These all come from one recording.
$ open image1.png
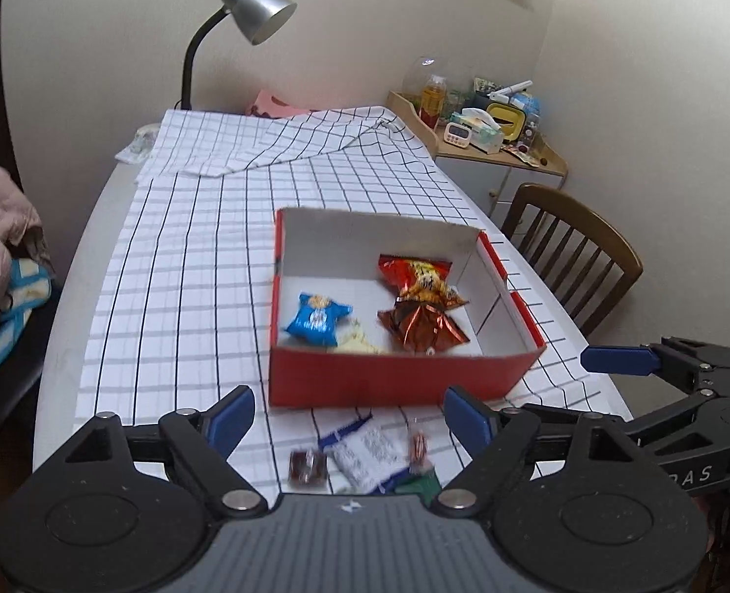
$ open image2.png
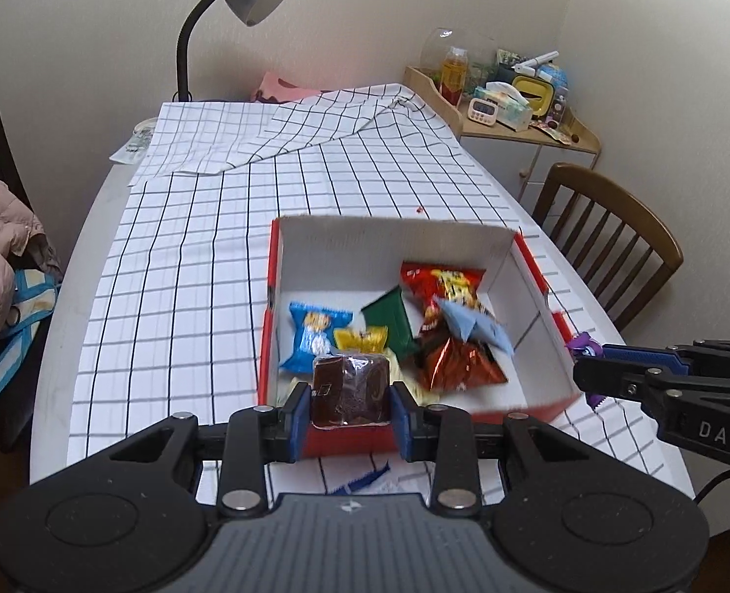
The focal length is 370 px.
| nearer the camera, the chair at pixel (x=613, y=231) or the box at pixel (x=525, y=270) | the box |
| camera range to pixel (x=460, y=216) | 0.61 meters |
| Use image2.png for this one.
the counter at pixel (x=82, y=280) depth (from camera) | 0.41 meters |
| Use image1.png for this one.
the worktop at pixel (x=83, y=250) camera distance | 0.45 meters |
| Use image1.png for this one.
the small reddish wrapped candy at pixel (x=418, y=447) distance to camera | 0.35 meters |
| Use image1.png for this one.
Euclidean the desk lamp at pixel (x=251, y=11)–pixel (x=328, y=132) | 0.39 meters |
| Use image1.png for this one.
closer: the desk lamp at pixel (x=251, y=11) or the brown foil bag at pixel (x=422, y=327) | the brown foil bag |
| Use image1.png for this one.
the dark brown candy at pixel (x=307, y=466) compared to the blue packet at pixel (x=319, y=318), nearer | the dark brown candy |
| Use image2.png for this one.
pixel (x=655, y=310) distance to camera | 0.90 meters |
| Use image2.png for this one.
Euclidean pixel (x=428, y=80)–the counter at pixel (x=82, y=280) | 0.94 meters |
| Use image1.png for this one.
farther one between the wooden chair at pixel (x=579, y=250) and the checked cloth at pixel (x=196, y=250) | the wooden chair |
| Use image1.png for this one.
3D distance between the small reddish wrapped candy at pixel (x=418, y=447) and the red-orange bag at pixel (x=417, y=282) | 0.20 meters |
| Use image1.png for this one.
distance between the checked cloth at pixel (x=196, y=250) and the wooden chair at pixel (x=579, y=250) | 1.04 meters |
